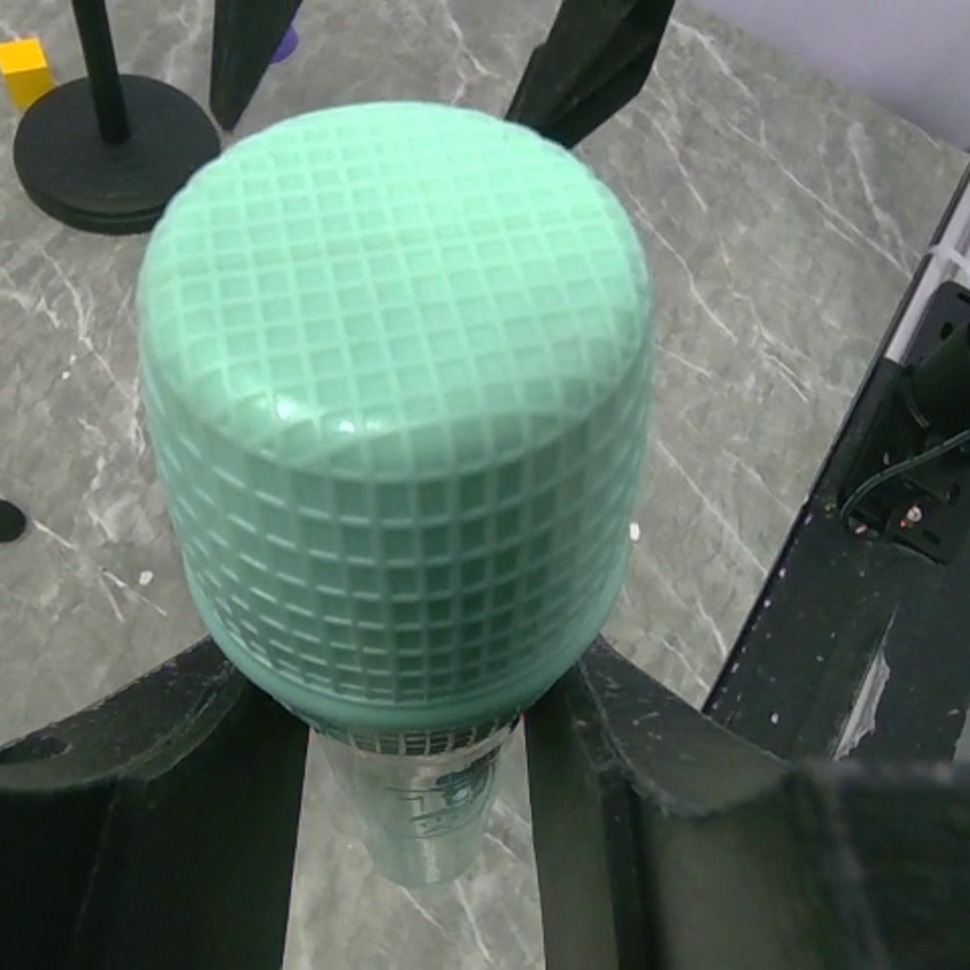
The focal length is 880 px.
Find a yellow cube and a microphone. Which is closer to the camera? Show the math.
Yellow cube: pixel (21, 59), depth ≈ 50.5 cm
Microphone: pixel (397, 344), depth ≈ 5.7 cm
Depths: 5.7 < 50.5
Answer: microphone
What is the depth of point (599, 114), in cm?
27.0
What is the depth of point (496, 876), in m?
0.376
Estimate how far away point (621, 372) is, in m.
0.060
